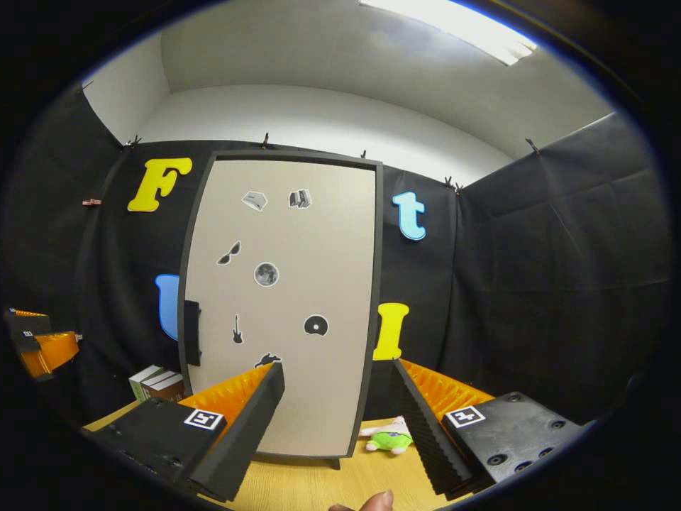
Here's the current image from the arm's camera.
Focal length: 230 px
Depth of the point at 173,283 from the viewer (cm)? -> About 71.2 cm
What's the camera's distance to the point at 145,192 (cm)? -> About 70.3 cm
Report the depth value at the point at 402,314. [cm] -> About 104.6 cm
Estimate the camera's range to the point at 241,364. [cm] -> About 35.9 cm
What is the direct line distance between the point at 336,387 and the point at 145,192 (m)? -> About 1.107 m
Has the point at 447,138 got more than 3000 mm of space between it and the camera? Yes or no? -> No
